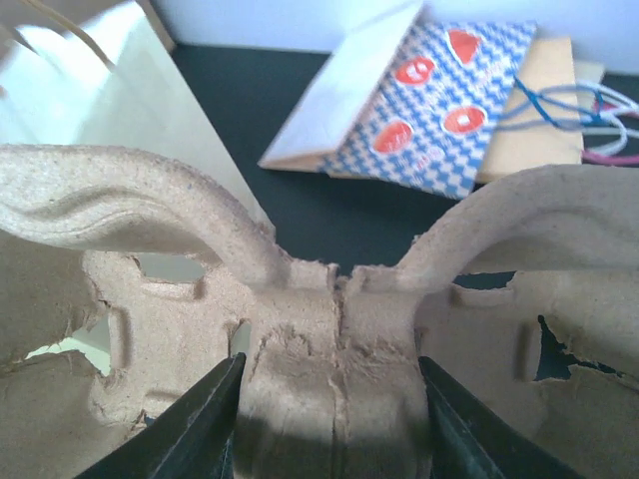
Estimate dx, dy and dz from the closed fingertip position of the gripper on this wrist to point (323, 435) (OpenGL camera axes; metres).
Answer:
(-0.001, 0.000, 0.029)

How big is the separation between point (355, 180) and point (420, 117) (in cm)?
10.4

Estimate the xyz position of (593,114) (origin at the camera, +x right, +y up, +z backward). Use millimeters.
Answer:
(294, 134, -408)

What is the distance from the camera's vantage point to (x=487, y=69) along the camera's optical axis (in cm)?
45.7

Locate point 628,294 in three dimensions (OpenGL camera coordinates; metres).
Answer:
(0.083, -0.014, -0.103)

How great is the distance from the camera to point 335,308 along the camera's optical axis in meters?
0.076

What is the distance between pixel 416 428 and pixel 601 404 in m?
0.078

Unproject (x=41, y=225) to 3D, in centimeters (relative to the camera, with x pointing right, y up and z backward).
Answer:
(-5.9, 0.3, -8.3)

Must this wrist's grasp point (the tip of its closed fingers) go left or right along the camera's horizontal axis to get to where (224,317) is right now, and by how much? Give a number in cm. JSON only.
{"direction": "left", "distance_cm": 3.0}

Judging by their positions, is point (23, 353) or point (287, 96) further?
point (287, 96)

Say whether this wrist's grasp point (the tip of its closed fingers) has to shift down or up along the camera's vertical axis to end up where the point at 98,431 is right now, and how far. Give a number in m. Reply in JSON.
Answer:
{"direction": "down", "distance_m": 0.024}

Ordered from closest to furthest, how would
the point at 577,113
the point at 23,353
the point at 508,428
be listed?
the point at 508,428 → the point at 23,353 → the point at 577,113

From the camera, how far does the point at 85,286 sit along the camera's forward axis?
117 millimetres

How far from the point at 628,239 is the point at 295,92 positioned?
57.7 centimetres

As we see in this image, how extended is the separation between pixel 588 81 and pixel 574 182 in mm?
503

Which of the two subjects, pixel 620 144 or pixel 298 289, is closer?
pixel 298 289

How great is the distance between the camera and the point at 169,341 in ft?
0.396

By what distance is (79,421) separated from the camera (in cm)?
11.6

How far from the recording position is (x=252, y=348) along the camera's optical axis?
3.10 inches

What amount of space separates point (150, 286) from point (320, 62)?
59.4 centimetres

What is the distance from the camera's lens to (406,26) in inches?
19.54

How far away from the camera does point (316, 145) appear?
1.469ft

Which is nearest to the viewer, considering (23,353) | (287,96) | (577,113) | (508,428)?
(508,428)

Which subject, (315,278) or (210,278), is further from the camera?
(210,278)

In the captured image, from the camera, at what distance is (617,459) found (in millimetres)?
106

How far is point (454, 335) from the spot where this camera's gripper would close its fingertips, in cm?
4.3

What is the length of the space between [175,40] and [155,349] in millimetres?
806
